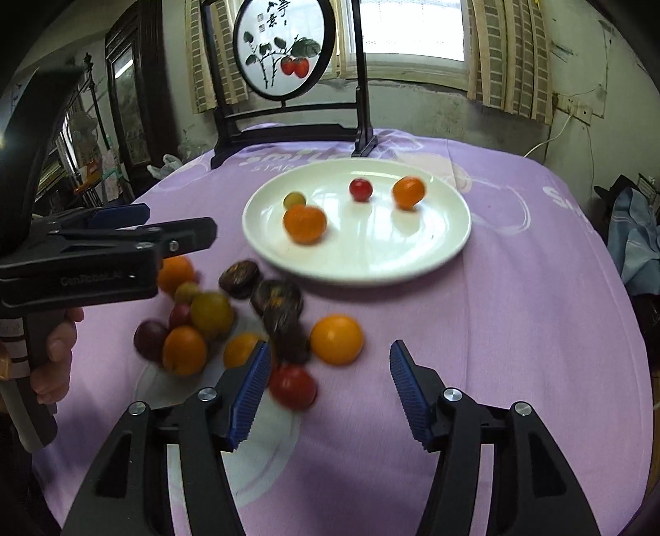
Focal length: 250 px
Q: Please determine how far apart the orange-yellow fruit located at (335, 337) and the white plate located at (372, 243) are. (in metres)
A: 0.130 metres
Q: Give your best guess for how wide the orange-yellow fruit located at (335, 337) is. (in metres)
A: 0.036 metres
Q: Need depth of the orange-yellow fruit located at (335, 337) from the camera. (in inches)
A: 6.4 inches
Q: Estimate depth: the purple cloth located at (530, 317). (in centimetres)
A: 17.7 centimetres
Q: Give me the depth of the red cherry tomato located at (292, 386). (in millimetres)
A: 143 millimetres
